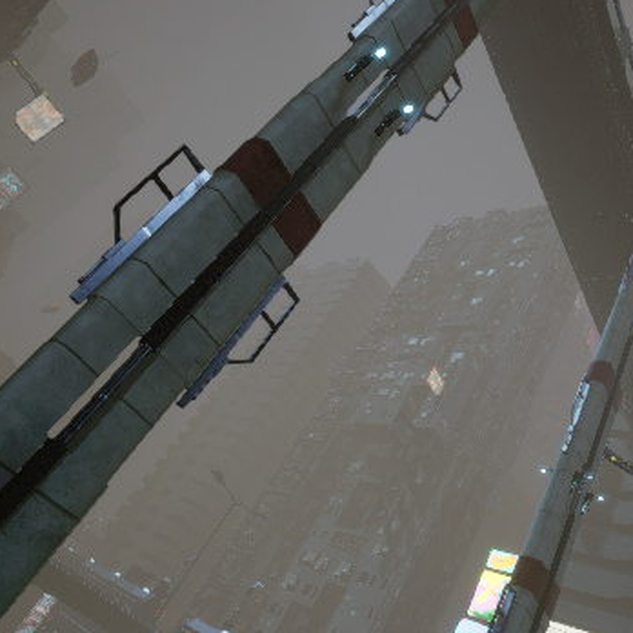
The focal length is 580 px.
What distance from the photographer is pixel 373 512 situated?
57.4 m

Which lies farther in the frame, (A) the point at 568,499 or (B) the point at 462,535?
(B) the point at 462,535

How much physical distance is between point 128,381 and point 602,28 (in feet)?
93.4

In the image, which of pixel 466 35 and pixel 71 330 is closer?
pixel 71 330

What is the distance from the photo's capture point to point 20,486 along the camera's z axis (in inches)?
311

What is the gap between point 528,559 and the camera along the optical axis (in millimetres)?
18231

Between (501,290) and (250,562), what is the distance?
47.3 metres

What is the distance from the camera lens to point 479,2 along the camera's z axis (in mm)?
17318

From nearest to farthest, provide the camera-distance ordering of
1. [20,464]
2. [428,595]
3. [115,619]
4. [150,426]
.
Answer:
[20,464], [150,426], [115,619], [428,595]

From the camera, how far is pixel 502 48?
30.2 metres

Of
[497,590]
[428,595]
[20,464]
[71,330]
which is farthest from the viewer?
[428,595]

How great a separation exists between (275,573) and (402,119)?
57872mm

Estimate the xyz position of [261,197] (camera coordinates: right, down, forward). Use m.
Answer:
(-1.02, -2.17, 11.27)

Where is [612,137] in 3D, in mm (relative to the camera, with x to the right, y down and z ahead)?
(15183, -9007, 30154)

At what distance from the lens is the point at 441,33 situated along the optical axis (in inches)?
625

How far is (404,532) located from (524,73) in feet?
140

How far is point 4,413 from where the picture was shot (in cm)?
798

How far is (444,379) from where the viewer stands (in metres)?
64.3

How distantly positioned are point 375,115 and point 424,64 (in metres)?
2.60

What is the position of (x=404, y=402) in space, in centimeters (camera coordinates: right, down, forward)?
(1047, 1043, 6733)

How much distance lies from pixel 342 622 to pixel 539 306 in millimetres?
46876

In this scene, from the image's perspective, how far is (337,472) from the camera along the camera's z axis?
68666 mm

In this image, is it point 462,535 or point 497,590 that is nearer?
point 497,590
